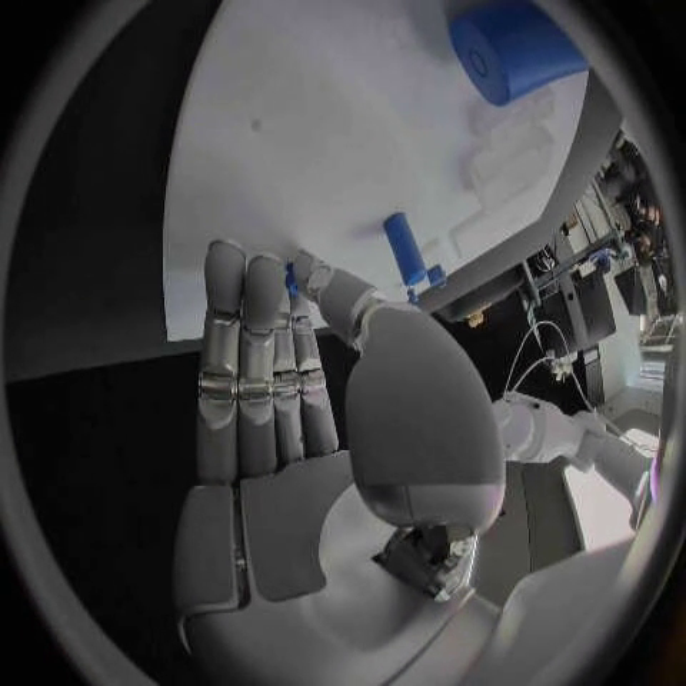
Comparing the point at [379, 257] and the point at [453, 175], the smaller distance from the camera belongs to the point at [453, 175].
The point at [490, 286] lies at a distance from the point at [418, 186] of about 147.0 cm.
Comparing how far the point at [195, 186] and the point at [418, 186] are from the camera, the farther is the point at [418, 186].
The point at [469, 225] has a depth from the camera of 16.9 cm.
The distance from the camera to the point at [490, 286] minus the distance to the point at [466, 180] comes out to 99.9 cm.
